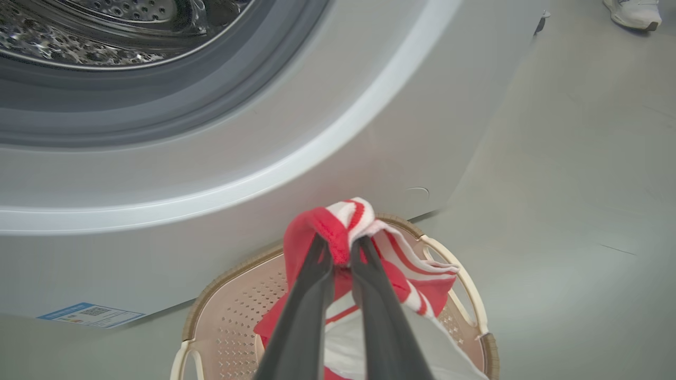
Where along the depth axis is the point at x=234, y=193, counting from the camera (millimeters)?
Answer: 243 millimeters
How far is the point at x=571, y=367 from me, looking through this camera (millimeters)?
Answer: 316 millimeters
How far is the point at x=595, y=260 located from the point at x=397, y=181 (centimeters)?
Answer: 36.0 centimeters
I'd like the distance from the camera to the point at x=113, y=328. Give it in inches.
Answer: 15.4 inches
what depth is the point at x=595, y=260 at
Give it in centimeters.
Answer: 38.6 centimeters
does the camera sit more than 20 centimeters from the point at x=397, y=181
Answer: yep
